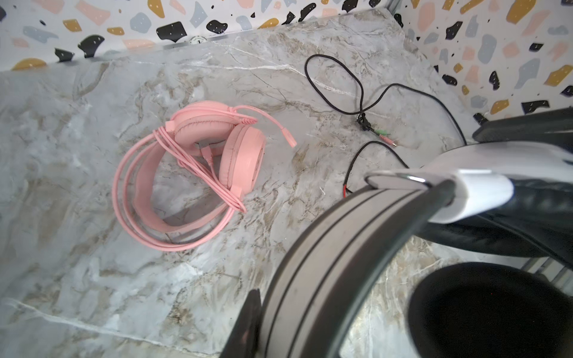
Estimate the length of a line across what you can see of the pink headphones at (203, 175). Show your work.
Physical size ~ 15.5 cm
Edge pixels: (164, 126), (233, 214)
Apparent size = sqrt((233 - 164)**2 + (214 - 126)**2) = 112 px
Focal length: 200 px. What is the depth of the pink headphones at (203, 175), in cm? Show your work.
Distance from the camera = focal length * physical size / apparent size = 200 * 15.5 / 112 = 27.7 cm
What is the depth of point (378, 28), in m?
0.578
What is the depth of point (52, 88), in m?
0.351
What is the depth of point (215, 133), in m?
0.286
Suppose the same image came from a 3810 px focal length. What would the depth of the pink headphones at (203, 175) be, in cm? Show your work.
Distance from the camera = focal length * physical size / apparent size = 3810 * 15.5 / 112 = 527.3 cm
